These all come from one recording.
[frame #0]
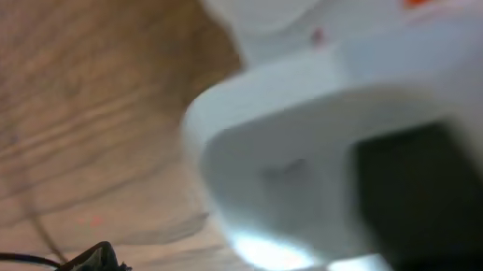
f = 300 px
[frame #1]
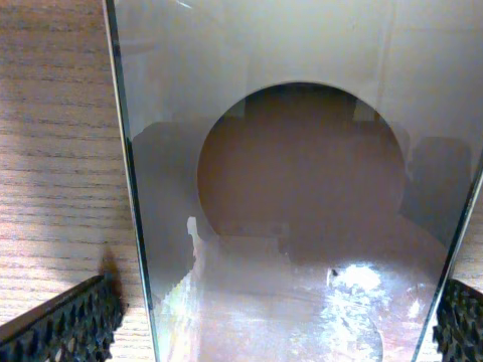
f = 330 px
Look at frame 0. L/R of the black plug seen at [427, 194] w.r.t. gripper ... right
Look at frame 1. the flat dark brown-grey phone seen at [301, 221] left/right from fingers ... right by 0.5 cm
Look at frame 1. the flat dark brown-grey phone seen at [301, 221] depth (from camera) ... 8.1 cm
